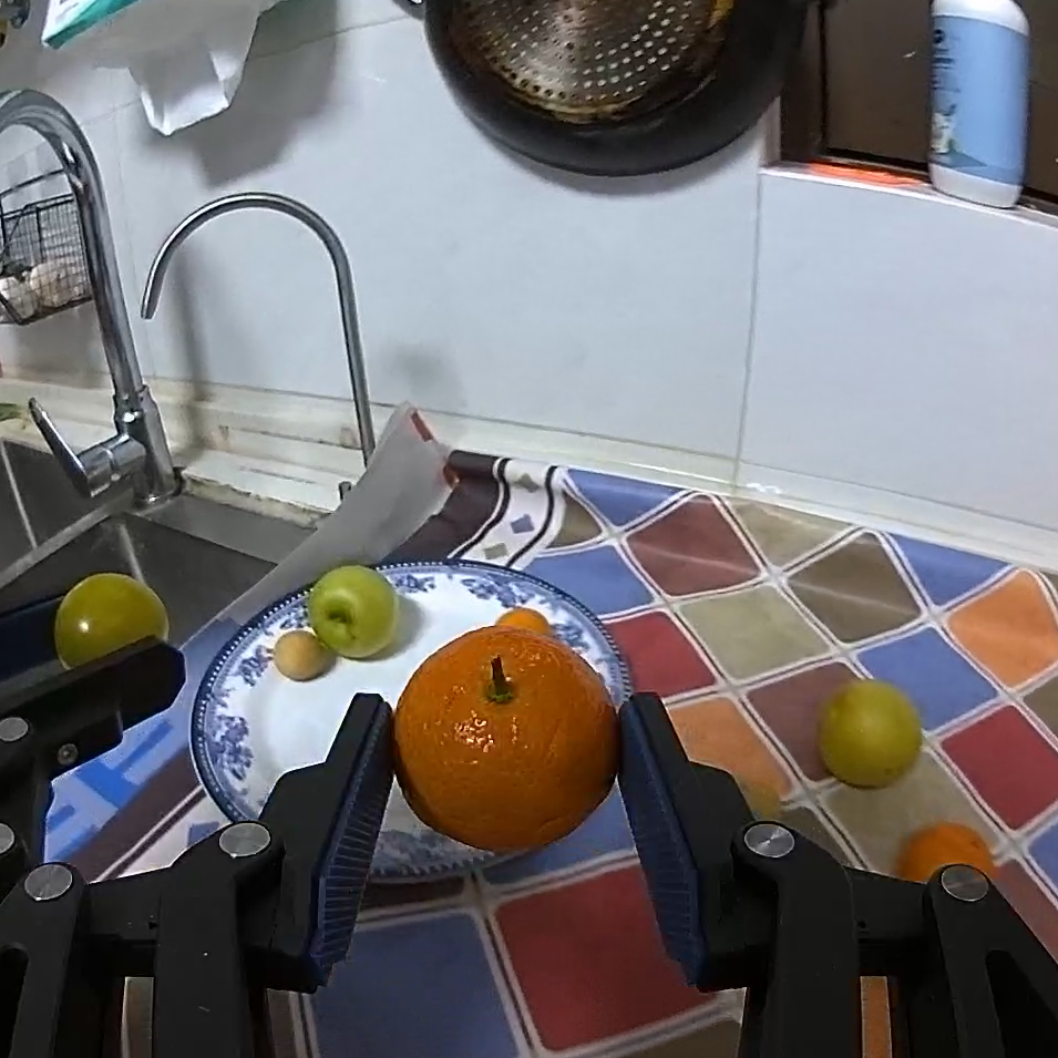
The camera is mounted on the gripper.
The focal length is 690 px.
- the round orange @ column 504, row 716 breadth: 0.037 m
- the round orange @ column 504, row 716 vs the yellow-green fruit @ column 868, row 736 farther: the yellow-green fruit
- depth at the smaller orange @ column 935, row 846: 0.208 m
